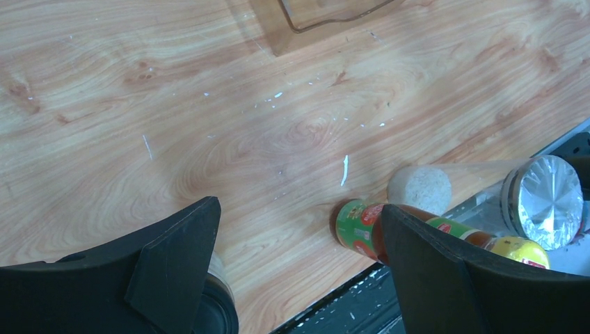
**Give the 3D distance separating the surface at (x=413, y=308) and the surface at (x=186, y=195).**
~22.4 cm

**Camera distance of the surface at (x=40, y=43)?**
~23.9 cm

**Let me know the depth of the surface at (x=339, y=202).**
~32.6 cm

